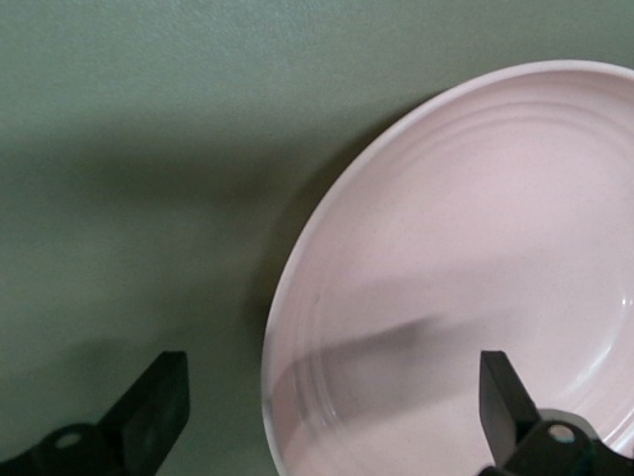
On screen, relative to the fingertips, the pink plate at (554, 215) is higher.
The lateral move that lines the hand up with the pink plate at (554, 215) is 8.3 centimetres right.
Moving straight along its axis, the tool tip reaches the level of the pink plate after 3.1 centimetres.
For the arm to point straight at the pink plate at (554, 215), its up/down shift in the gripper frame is 4.4 centimetres up.
